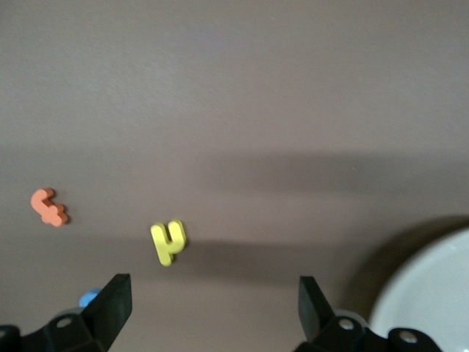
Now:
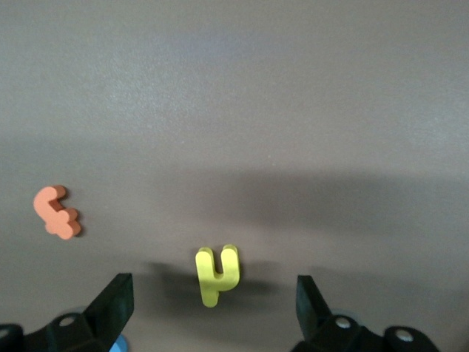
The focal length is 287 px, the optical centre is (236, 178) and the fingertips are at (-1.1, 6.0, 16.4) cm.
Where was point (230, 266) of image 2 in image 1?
[177, 235]
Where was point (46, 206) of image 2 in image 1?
[40, 204]
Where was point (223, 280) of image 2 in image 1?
[172, 245]
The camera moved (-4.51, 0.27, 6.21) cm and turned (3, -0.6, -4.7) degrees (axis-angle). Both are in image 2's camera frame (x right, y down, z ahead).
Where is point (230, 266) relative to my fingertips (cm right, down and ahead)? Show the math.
Same point in image 1: (177, 235)
Lens distortion: small
Without the rotation = (177, 235) rotated by (-3, 0.6, 4.7) degrees = (174, 246)
Disparity in x = 174 - 230 = -56 px
Pixels from centre = 174 - 236 = -62 px
Depth = (focal length × move right - pixels from centre × move ahead) / disparity = (287 × (-4.51) - (-62) × 6.21) / (-56) = (-1294.37 - (-385.02)) / (-56) = -909.35 / (-56) = 16.2 cm
Right of the camera = (x - centre x) × depth / focal length = (230 - 236) × 16.2 / 287 = -0.3 cm
Down from the camera = (y - centre y) × depth / focal length = (266 - 178) × 16.2 / 287 = 5.0 cm
Offset = (right, down, depth) - fingertips = (-0.3, 5.0, 16.2) - (-1.1, 6.0, 16.4) = (0.8, -1.0, -0.2) cm
If I closed now, would that point be between the fingertips? yes
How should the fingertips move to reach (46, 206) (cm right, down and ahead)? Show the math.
Same point in image 1: (40, 204)
Lens distortion: small
Without the rotation = (40, 204) rotated by (-3, 0.6, 4.7) degrees = (41, 203)
Disparity in x = 41 - 46 = -5 px, too small to triangulate
Estimated depth ≈ 15.9 cm
Right of the camera = (x - centre x) × depth / focal length = (46 - 236) × 15.9 / 287 = -10.5 cm
Down from the camera = (y - centre y) × depth / focal length = (206 - 178) × 15.9 / 287 = 1.6 cm
Offset = (right, down, depth) - fingertips = (-10.5, 1.6, 15.9) - (-1.1, 6.0, 16.4) = (-9.4, -4.4, -0.5) cm
If I closed now, would that point be between the fingertips? no
